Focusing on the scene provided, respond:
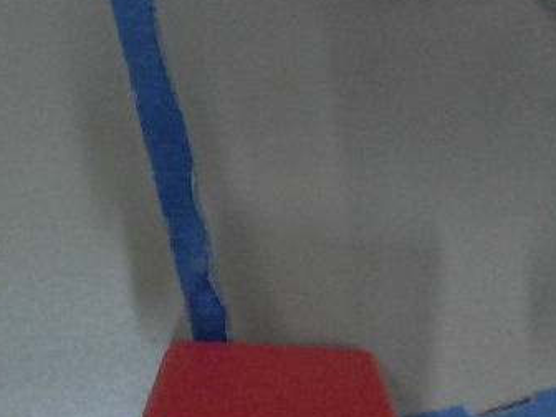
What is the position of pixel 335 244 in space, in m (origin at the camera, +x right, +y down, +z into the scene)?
(0.013, 0.008, 0.179)

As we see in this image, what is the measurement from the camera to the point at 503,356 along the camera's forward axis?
0.184m

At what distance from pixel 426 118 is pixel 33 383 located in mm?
113

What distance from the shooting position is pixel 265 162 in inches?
6.90

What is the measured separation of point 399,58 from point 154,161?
60mm

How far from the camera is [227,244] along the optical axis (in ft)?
0.587

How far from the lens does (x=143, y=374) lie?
0.185 m

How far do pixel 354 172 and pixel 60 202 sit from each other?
0.069 meters

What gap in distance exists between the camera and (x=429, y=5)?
0.169 m

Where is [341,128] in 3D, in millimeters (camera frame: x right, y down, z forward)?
(14, -18, 174)

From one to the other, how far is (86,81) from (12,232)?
40 mm

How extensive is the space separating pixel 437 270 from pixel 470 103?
3.9 centimetres

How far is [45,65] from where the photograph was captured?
0.560ft

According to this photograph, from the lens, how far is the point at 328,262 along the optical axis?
7.08 inches

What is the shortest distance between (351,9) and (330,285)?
63mm

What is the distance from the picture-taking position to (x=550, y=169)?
0.575 feet

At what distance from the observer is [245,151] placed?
17.5 centimetres

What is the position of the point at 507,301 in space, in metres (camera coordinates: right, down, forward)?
(0.053, 0.022, 0.181)
